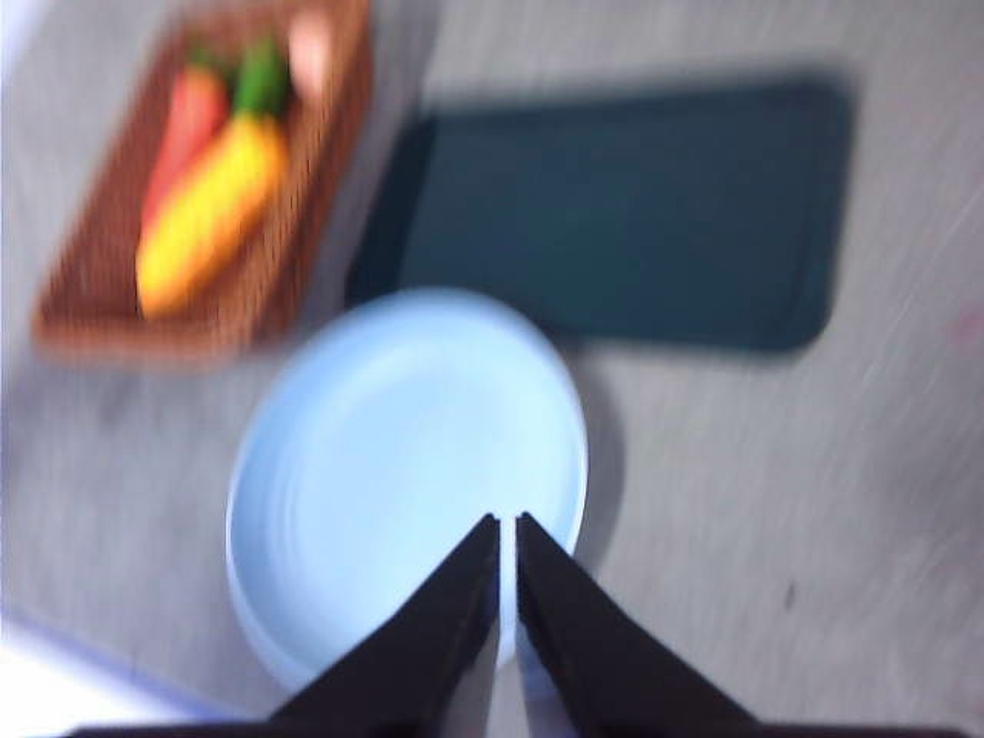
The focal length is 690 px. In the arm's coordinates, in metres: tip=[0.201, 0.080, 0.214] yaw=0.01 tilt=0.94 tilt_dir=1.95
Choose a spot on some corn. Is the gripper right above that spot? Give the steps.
Corn: pixel (209, 209)
Going straight down, the gripper lands at: (720, 646)
Offset right in the picture ≈ -0.273 m
Offset up in the picture ≈ 0.268 m
Picture right, in the arm's axes = (cos(yaw), sin(yaw)) = (cos(0.01), sin(0.01)) = (1.000, 0.010)
Picture up, in the arm's axes = (-sin(yaw), cos(yaw)) = (-0.010, 1.000)
Move = offset right · picture right + offset up · picture up = -0.273 · (1.000, 0.010) + 0.268 · (-0.010, 1.000) = (-0.276, 0.265) m
Target = tip + move = (0.201, 0.080) + (-0.276, 0.265) = (-0.075, 0.345) m
Distance to move = √((-0.276)² + 0.265²) = 0.383 m
Lined up (within 0.02 m)? 0.383 ≥ 0.02, so no
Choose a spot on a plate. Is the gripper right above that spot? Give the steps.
Plate: pixel (403, 463)
Going straight down, the gripper lands at: (720, 646)
Offset right in the picture ≈ -0.149 m
Offset up in the picture ≈ 0.094 m
Picture right, in the arm's axes = (cos(yaw), sin(yaw)) = (cos(0.01), sin(0.01)) = (1.000, 0.010)
Picture up, in the arm's axes = (-sin(yaw), cos(yaw)) = (-0.010, 1.000)
Move = offset right · picture right + offset up · picture up = -0.149 · (1.000, 0.010) + 0.094 · (-0.010, 1.000) = (-0.150, 0.093) m
Target = tip + move = (0.201, 0.080) + (-0.150, 0.093) = (0.051, 0.173) m
Distance to move = √((-0.150)² + 0.093²) = 0.176 m
Lined up (within 0.02 m)? 0.176 ≥ 0.02, so no
